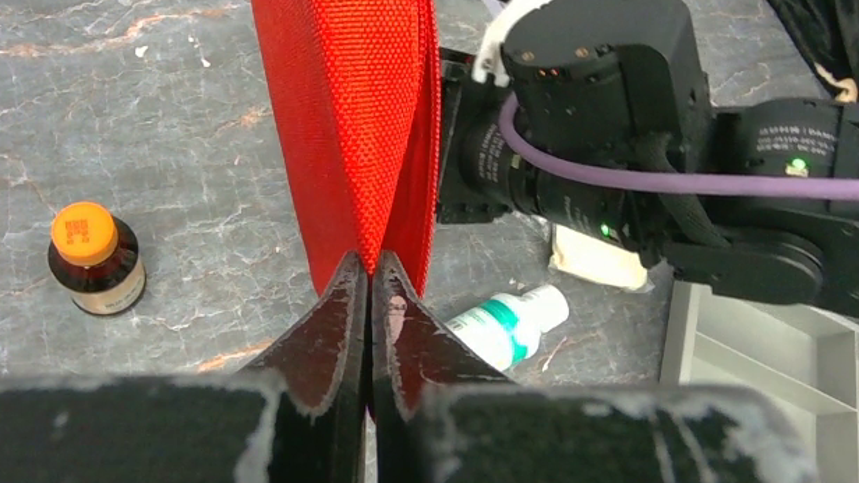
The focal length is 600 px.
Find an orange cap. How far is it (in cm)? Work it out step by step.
Position in the image: (84, 233)
Edge pixels: (70, 205), (99, 262)
Size in pixels = √((99 − 70)² + (262 − 205)²) = 64 px
True size ≈ 3.1 cm
Depth = focal length × true size ÷ size in pixels = 600 × 3.1 ÷ 64 = 29.1 cm
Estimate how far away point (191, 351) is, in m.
0.373
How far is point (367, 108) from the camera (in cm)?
13.4
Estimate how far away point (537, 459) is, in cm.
3.1
